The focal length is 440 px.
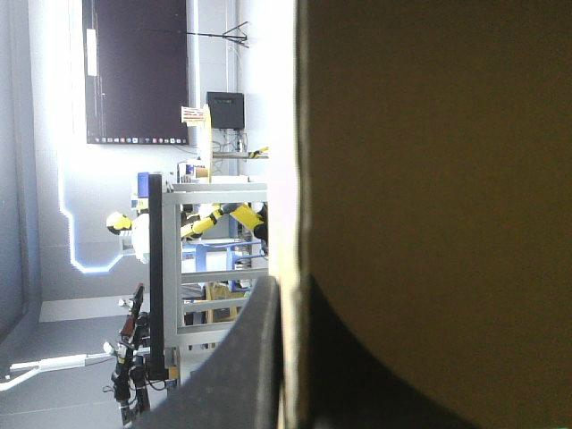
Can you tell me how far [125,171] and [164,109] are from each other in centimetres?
116.0

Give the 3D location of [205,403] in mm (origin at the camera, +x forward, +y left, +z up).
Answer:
(64, 11, -30)

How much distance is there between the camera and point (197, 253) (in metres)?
6.866

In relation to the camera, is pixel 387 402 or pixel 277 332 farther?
pixel 277 332

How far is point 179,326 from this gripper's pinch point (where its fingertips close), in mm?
2180

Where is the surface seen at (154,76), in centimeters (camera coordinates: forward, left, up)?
(696.0, 201.3, 182.5)

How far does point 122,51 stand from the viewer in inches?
268.35

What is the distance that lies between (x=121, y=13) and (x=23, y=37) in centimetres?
139.8

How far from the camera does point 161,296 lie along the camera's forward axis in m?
2.037

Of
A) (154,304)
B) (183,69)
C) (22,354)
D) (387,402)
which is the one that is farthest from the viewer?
(183,69)

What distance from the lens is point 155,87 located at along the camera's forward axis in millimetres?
6976

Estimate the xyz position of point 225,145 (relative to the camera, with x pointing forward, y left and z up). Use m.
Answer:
(7.265, 0.938, 0.782)

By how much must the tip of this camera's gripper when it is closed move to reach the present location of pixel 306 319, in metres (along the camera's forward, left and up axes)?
(-0.028, -0.003, 0.005)

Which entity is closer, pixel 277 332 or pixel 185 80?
pixel 277 332

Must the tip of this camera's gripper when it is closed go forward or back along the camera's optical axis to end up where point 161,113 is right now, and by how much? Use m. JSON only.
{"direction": "forward", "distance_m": 6.898}

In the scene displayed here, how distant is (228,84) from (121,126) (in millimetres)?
1840

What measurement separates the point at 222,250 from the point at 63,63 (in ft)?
12.196

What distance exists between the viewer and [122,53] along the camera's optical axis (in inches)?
268.42

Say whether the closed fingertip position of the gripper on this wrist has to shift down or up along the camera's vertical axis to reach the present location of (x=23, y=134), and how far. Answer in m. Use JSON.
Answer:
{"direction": "up", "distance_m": 0.866}

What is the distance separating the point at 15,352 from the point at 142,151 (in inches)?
130.51

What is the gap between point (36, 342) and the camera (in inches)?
249.80

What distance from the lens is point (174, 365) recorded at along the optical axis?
2.231 meters

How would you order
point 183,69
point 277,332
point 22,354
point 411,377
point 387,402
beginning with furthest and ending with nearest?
point 183,69, point 22,354, point 411,377, point 277,332, point 387,402

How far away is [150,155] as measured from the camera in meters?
7.099

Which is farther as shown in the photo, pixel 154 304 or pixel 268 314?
pixel 154 304

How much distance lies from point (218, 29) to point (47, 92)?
2.767m

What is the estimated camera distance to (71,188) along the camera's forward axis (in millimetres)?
6837
